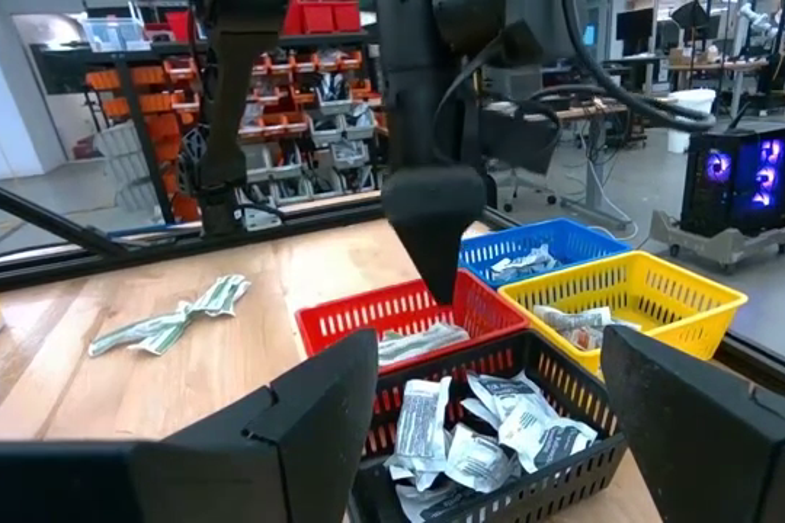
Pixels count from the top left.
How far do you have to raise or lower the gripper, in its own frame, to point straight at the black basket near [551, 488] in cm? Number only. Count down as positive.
+13.6

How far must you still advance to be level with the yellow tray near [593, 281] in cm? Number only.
28.9

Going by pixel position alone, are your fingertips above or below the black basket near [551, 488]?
above

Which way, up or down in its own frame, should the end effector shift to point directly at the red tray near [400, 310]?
down

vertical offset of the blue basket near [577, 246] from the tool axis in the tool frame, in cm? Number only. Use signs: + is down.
+10.1

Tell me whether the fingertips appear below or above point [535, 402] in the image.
above

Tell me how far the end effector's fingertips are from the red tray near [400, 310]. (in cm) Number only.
30.3

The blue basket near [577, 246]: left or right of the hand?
right

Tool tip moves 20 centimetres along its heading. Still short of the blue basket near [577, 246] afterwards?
yes

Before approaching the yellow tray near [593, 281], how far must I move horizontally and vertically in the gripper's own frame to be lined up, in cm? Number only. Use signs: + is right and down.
(+12.3, +10.3)

